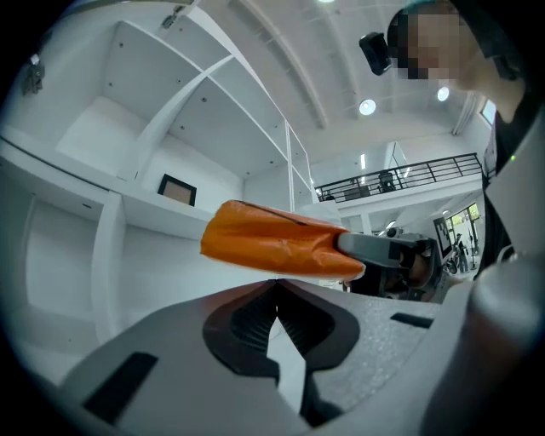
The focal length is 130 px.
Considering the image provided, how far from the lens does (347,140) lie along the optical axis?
386.1cm

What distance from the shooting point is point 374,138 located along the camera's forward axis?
3513 millimetres

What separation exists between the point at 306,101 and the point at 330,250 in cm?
450.0

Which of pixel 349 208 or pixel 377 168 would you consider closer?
pixel 349 208

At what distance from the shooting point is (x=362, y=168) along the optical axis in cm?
442.9

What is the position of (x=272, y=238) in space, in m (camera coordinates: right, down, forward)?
(-0.001, 0.020, 0.117)

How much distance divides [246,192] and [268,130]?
38.5 centimetres

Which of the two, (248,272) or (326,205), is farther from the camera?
(248,272)

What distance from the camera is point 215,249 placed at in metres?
0.106

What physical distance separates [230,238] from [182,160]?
1.386 feet

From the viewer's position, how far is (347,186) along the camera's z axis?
3.900 m

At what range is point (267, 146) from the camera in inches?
16.35

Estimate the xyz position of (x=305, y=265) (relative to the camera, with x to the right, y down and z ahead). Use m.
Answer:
(0.027, 0.040, 0.103)

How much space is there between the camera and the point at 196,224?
0.191m

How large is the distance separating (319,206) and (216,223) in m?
0.132

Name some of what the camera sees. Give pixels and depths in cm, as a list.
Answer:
- pack (272, 243): 11.0 cm

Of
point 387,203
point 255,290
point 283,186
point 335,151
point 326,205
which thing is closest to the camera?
point 255,290

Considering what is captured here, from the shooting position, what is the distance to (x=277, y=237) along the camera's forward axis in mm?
126
